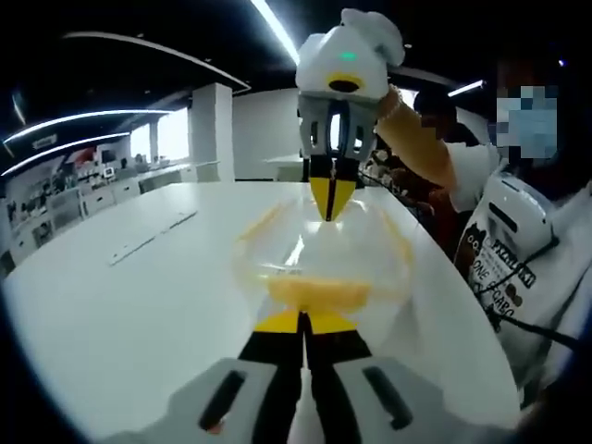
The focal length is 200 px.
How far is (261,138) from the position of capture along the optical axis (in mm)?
4761

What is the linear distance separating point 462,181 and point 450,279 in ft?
0.724

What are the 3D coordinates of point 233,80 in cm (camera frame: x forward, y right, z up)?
(356.9, -160.7, 336.7)

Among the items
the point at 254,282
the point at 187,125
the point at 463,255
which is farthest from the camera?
the point at 187,125

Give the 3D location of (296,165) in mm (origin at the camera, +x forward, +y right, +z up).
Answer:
(2383, -58, 703)

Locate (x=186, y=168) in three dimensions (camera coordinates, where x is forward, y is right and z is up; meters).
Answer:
(2.732, -1.875, 0.861)

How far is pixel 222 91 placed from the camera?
3.729m

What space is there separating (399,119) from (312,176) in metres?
0.193

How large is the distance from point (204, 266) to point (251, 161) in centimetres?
515.5

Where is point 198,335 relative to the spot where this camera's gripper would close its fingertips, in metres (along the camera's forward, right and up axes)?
(0.020, -0.095, -0.058)

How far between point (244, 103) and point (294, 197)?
5.231 meters

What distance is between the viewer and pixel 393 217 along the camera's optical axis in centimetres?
44.2

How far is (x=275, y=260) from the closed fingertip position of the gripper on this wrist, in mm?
152

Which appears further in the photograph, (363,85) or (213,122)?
(213,122)

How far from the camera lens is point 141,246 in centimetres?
29.6

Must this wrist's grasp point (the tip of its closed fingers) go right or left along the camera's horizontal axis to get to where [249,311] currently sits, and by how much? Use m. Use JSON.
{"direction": "left", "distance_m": 0.051}

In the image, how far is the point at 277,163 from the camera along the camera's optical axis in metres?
2.450

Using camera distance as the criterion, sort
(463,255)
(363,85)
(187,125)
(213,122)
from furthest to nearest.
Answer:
(187,125), (213,122), (463,255), (363,85)

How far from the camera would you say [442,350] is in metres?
0.114

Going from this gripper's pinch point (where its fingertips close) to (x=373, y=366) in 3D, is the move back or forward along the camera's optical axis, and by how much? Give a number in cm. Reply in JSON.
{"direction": "back", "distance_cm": 7.3}

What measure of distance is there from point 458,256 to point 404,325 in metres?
0.263

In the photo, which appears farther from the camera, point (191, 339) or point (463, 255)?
point (463, 255)

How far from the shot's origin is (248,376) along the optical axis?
48 millimetres

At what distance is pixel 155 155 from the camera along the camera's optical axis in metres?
4.370

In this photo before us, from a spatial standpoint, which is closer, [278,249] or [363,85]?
[363,85]

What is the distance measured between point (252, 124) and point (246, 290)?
533.6 cm

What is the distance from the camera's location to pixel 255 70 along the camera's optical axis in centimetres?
345.8
